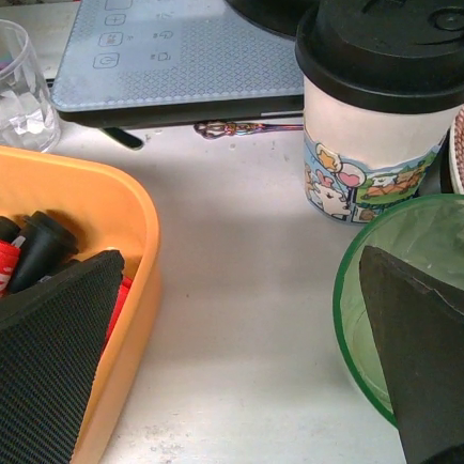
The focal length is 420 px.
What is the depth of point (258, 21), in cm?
30.0
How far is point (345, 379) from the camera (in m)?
0.21
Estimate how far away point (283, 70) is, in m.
0.28
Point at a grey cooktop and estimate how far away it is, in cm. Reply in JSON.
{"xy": [157, 42], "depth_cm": 30.1}
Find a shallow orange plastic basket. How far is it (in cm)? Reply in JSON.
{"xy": [95, 199], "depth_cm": 23.1}
